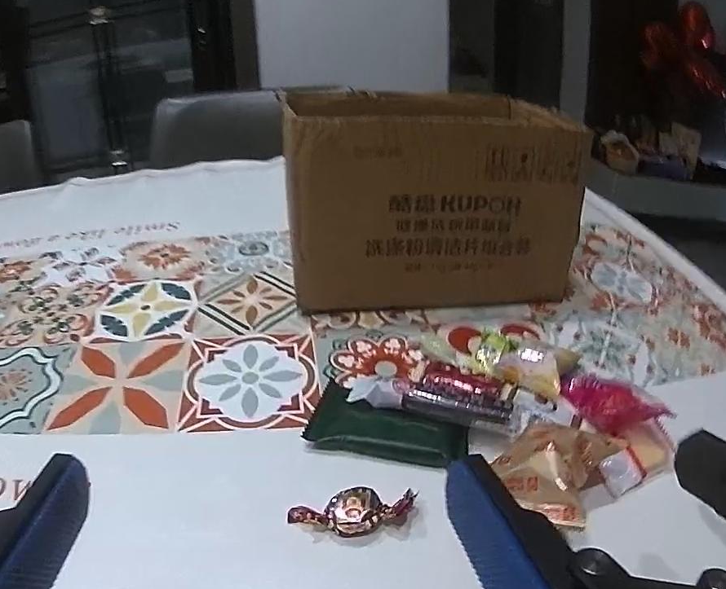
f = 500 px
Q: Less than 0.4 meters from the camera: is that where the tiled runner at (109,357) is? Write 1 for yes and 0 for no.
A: 1
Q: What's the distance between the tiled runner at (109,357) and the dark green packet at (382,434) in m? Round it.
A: 0.21 meters
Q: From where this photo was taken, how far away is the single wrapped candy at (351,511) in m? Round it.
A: 0.22 meters
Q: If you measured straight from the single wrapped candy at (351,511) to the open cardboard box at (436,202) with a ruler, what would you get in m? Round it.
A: 0.22 meters
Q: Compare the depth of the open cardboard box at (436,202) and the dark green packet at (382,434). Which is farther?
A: the open cardboard box
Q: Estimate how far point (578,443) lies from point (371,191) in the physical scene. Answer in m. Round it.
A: 0.21 meters
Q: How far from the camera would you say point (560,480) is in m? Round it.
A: 0.21 meters
